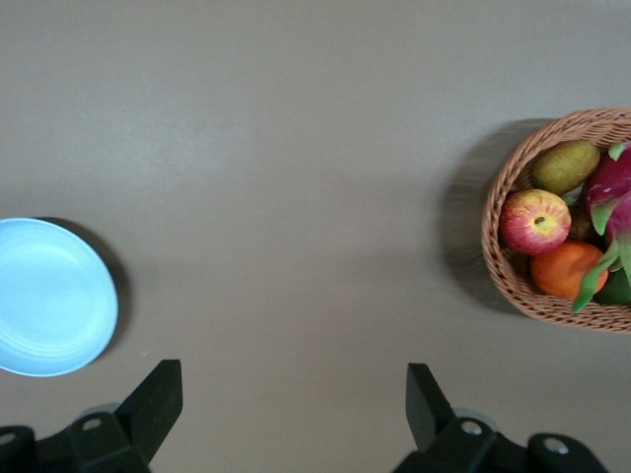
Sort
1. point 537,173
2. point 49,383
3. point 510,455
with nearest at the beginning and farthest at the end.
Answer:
point 510,455 → point 537,173 → point 49,383

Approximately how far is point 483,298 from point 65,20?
23.38 inches

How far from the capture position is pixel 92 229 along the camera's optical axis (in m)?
0.46

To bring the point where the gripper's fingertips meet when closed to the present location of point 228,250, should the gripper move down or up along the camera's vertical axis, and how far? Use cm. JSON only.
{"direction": "up", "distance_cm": 5.0}

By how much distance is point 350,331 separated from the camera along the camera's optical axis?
500mm

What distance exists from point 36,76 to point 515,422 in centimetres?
74.9

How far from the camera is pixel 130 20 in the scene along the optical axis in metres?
0.42

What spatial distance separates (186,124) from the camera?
0.44 meters

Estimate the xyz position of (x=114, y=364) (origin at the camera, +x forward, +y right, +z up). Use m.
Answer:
(0.498, -0.268, -0.162)

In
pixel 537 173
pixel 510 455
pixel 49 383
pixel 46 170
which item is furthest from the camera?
pixel 49 383

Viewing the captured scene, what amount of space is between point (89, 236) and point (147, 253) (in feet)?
0.24

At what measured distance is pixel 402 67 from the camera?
439 millimetres

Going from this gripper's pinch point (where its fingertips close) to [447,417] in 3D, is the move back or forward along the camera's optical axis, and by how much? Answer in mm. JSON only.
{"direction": "back", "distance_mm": 50}

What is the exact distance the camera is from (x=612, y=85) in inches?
17.67

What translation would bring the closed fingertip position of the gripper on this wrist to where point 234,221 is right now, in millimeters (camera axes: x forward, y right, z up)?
(303, -93, 86)

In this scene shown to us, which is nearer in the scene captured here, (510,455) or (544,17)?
(510,455)

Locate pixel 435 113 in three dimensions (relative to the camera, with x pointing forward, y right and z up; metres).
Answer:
(0.450, 0.138, 0.150)

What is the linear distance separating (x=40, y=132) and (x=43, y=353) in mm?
272

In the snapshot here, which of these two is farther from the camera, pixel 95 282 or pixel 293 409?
pixel 293 409

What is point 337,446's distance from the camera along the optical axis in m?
0.53

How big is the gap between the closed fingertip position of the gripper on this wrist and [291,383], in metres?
0.37

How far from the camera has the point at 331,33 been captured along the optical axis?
0.43 m

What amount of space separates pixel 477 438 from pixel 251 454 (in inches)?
20.29

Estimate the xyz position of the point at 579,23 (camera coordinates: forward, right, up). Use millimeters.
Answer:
(434, 298, 249)

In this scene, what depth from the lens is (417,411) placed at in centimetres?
13.3

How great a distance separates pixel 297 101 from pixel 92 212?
0.28 m

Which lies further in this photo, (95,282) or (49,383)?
(49,383)
